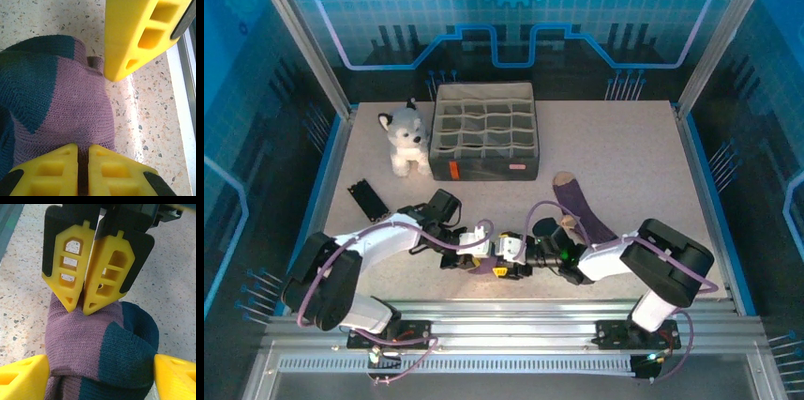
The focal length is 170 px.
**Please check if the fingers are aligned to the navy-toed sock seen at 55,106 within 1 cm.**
no

